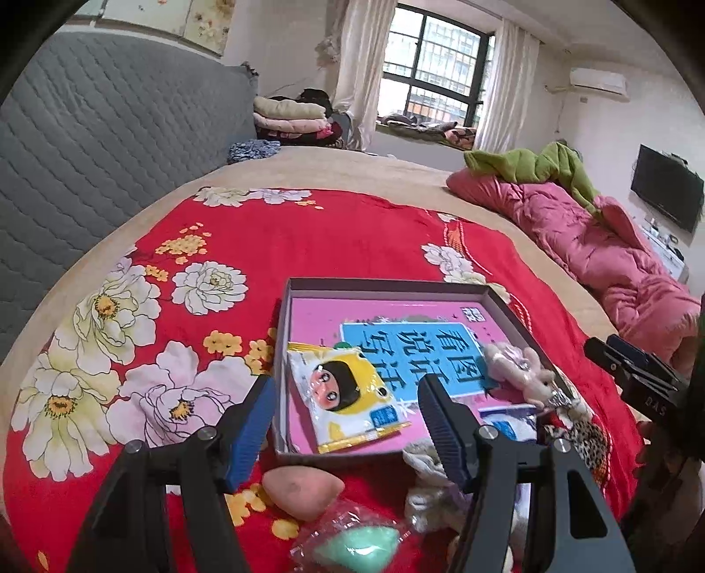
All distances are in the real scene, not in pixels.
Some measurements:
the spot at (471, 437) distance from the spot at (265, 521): 15.5 centimetres.
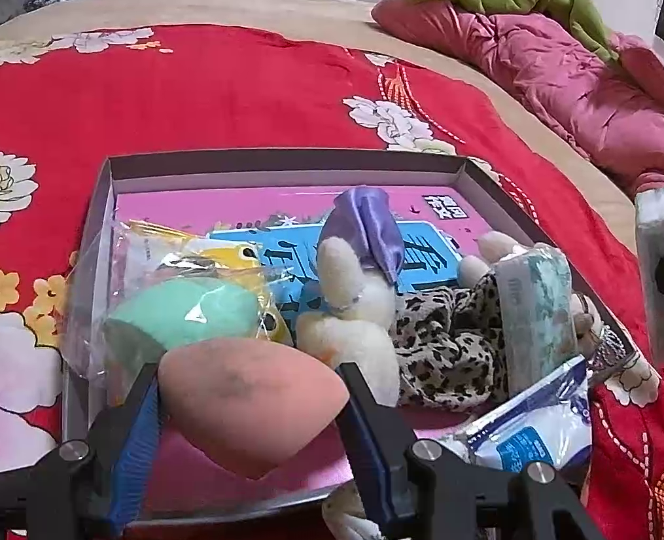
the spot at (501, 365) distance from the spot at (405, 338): 5.3 centimetres.
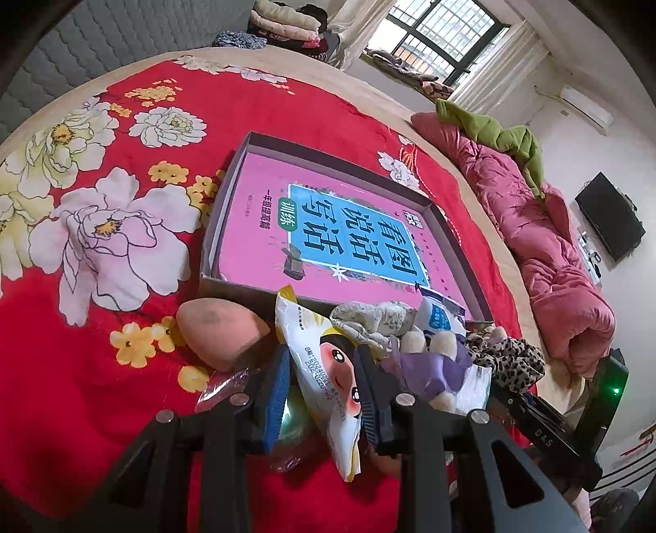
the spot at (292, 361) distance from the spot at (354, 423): 4.0 centimetres.
